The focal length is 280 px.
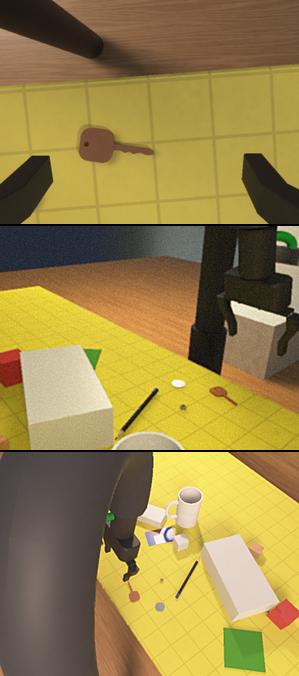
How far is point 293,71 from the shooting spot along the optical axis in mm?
219

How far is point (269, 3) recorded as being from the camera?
0.93 meters

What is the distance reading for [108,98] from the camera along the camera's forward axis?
0.23 m

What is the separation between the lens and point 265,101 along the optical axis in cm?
22.2

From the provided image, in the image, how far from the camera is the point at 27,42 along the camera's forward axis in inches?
38.70

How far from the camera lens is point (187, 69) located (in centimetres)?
96.3

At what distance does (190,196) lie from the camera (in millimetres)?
233

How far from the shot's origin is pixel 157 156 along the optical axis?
231 millimetres

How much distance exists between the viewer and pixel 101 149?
0.23m

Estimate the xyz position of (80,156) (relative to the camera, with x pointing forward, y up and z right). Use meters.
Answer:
(0.231, -0.036, -0.054)

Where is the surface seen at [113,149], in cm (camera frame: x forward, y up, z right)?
(23.0, -3.0, -2.8)

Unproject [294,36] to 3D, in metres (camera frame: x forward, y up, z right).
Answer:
(0.933, 0.260, 0.502)
